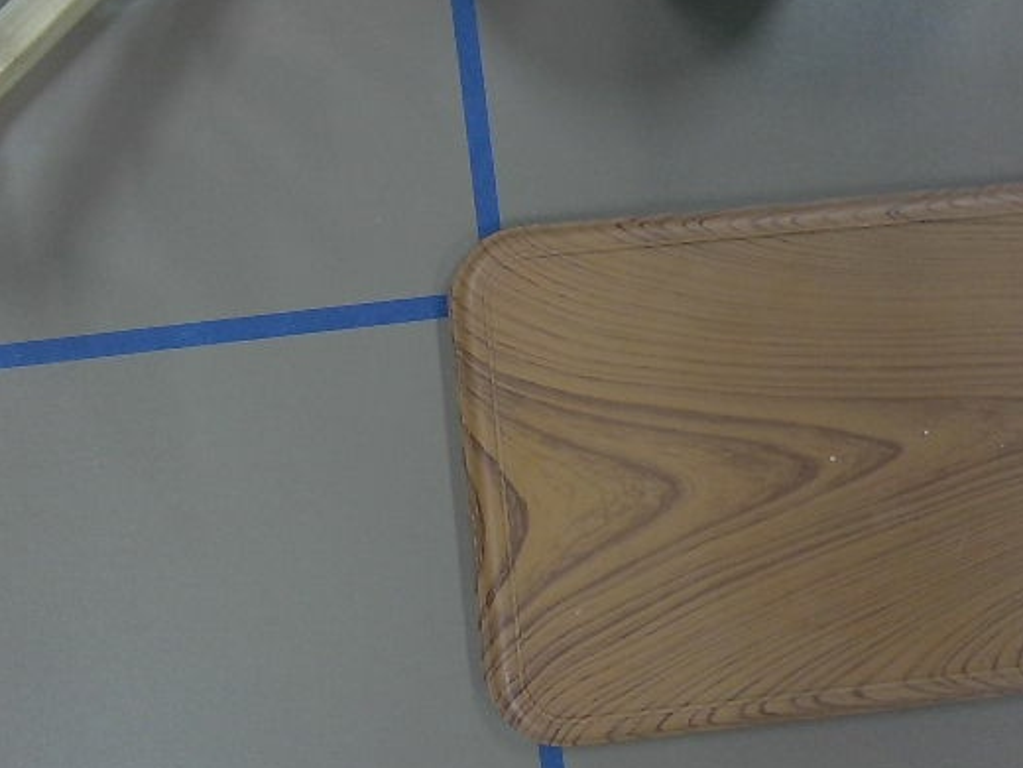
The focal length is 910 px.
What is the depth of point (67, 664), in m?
0.384
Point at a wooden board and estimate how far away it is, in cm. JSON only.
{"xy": [748, 426], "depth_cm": 38.3}
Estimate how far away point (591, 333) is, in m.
0.382
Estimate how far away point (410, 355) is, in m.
0.392
